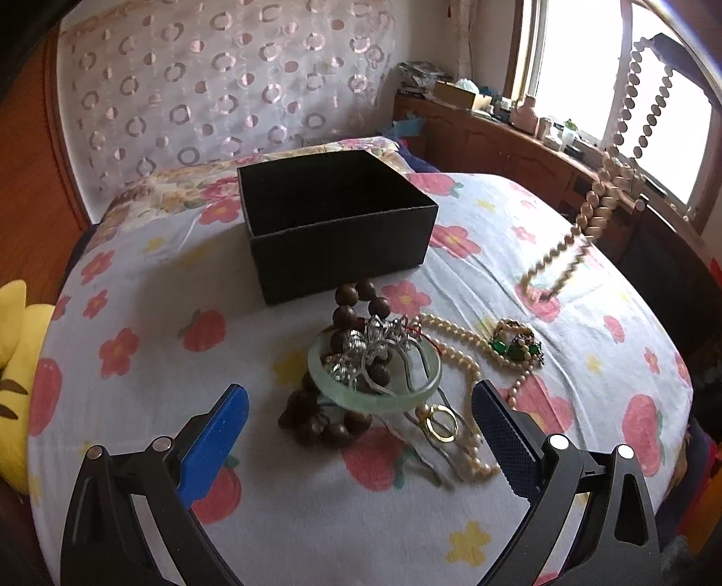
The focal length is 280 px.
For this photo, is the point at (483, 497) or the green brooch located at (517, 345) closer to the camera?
The point at (483, 497), I think.
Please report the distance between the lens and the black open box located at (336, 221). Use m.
That's 0.155 meters.
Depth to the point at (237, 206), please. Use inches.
Roughly 10.6 inches.
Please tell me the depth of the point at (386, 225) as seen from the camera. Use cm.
17.2 centimeters or so.
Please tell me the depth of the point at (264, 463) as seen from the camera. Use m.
Depth: 0.117 meters.
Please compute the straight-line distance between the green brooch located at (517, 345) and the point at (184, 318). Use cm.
roughly 23.3 centimeters
